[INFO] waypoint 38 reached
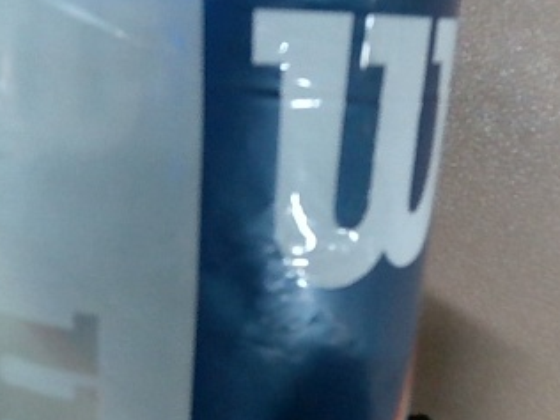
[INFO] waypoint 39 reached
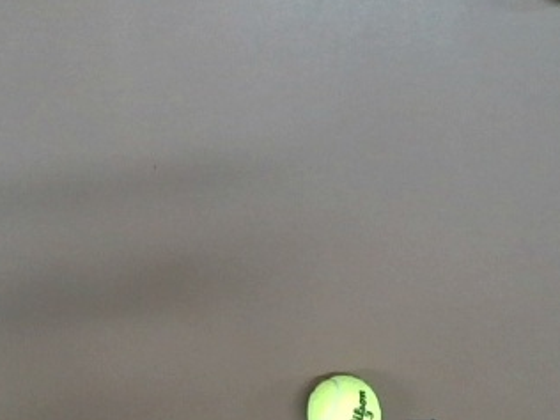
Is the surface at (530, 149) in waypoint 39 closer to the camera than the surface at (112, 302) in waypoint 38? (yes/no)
no
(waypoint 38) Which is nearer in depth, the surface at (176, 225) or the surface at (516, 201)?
surface at (176, 225)
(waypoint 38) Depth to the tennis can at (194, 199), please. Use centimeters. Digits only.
8.3
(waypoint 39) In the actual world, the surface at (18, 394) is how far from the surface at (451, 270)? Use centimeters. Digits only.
44.0
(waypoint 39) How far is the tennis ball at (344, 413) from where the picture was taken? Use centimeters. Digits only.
63.2
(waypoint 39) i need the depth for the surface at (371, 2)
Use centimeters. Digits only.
59.6
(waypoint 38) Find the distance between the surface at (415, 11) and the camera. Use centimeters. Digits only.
9.4
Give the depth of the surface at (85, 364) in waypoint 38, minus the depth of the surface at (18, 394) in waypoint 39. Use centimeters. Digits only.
-58.8
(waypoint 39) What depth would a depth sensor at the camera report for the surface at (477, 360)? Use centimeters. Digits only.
68.0
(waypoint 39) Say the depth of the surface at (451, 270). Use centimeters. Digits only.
65.7
